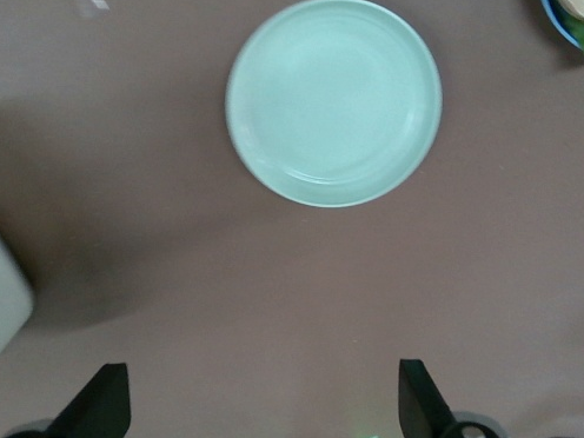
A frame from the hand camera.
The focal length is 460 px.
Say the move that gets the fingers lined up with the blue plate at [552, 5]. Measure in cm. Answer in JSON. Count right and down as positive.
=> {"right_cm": 23.5, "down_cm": -21.1}
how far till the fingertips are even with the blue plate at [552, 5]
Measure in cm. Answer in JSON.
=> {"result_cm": 25.1}
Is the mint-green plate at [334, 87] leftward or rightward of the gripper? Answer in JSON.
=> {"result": "right"}
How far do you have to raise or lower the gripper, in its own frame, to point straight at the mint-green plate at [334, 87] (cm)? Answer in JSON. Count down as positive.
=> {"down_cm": -14.4}
